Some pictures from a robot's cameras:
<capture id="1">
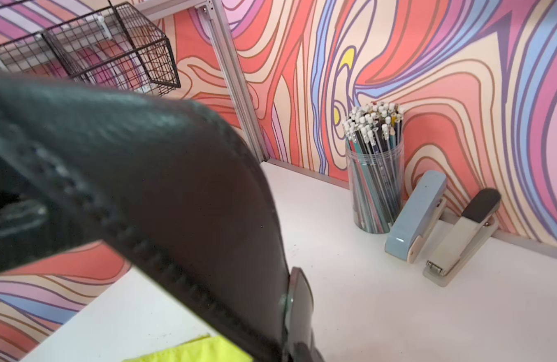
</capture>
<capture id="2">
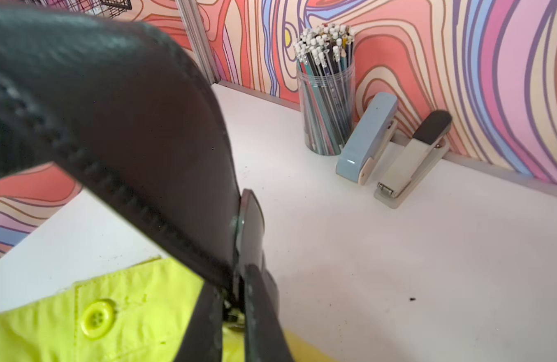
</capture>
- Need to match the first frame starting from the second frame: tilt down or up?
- up
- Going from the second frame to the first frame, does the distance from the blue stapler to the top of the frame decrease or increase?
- increase
